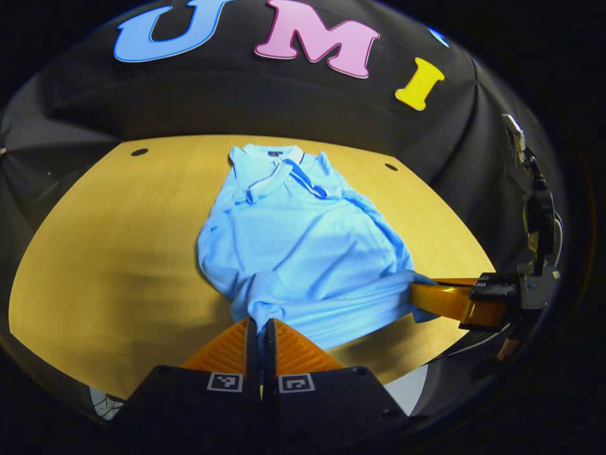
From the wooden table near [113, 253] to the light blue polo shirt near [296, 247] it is 26.2cm.
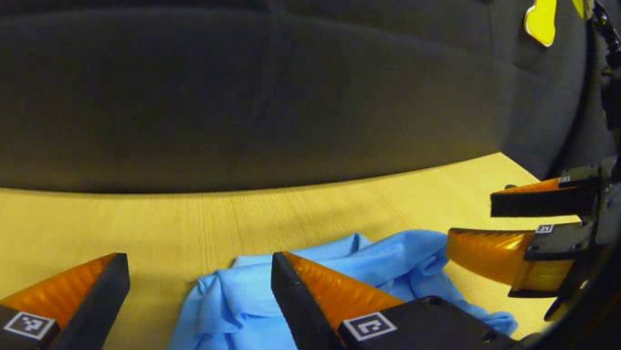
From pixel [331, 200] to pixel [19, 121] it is 36.3cm.
